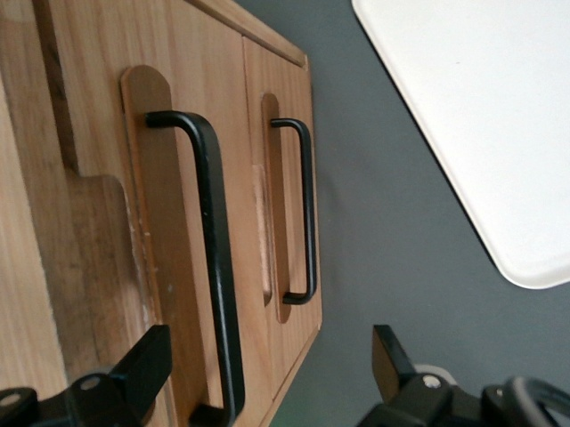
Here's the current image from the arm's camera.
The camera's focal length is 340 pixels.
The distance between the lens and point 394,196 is 16 in.
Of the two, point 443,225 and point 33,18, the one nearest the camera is point 33,18.
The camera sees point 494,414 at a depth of 3 in.
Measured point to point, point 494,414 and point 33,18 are 7 in apart.
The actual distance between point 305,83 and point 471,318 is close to 13 in.
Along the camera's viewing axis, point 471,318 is 16 in out.
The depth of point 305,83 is 15 in.
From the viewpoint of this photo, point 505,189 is 14 in away.
